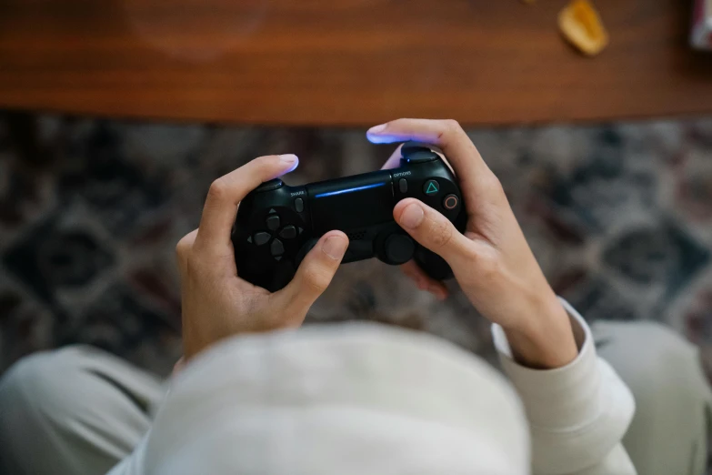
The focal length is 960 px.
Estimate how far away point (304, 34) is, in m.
0.85
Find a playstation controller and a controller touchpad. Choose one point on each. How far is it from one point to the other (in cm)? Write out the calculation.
Playstation controller: pixel (345, 211), depth ≈ 65.3 cm
Controller touchpad: pixel (351, 205), depth ≈ 65.3 cm
Gap across the image ≈ 0.6 cm
Depth gap = 65.3 - 65.3 = 0.0 cm
Total distance = √(gap across the image² + depth gap²) = √(0.6² + 0.0²) = 0.6 cm
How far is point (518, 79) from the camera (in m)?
0.85
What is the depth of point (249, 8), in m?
0.86
